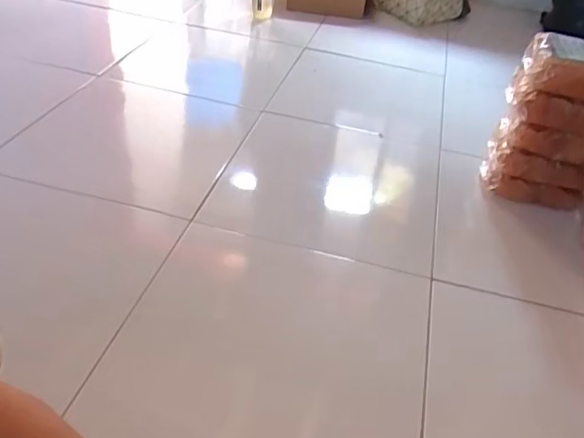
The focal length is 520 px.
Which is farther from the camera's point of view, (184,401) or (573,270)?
(184,401)

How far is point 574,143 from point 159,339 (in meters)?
0.898

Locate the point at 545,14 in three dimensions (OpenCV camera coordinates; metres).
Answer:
(0.943, -0.761, 1.874)

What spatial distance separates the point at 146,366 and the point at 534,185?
87.5 centimetres

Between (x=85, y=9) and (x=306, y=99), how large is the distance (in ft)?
2.406

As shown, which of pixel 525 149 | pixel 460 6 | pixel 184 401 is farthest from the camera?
pixel 460 6

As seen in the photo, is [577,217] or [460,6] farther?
[460,6]

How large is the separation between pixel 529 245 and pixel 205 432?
0.743 metres

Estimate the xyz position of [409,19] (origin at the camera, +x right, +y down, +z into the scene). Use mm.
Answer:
(403, -683, 1743)

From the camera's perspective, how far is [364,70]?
1.504 metres

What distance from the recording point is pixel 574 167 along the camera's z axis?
908 mm

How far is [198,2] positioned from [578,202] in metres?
1.883

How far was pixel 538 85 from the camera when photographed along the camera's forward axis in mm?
834

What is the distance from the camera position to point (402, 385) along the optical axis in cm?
95.3

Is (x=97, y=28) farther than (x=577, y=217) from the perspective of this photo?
Yes

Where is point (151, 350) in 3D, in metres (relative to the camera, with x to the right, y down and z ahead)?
(-0.298, 0.279, 1.152)

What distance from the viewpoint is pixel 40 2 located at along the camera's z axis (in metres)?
1.574

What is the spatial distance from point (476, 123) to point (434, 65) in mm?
228

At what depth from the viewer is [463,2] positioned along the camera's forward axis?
180.0 cm

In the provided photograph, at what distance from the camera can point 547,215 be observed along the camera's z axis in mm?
969

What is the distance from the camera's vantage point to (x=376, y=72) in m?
1.498

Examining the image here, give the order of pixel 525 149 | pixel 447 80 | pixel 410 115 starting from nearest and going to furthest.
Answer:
pixel 525 149, pixel 447 80, pixel 410 115

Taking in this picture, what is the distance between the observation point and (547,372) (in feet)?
2.692
